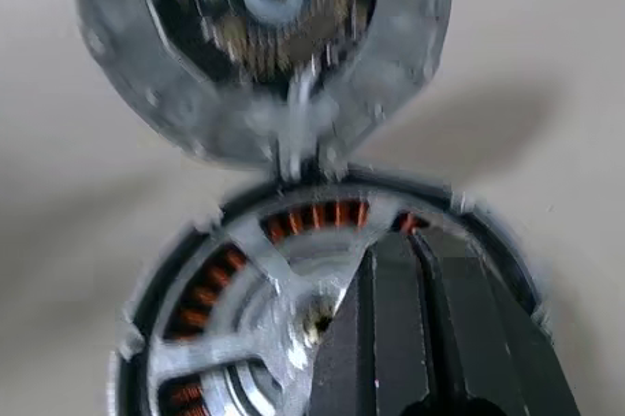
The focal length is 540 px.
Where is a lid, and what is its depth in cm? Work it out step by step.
Position in the image: (263, 3)
Endpoints: (81, 20), (447, 20)
Size in the image = 447 - 81 = 366 px
Real size ≈ 9.0 cm
Distance from the camera = focal length · real size / size in the image = 540 · 9.0 / 366 = 13.3 cm
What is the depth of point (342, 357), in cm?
6.8
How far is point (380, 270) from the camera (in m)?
0.08
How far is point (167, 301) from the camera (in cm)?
11.7
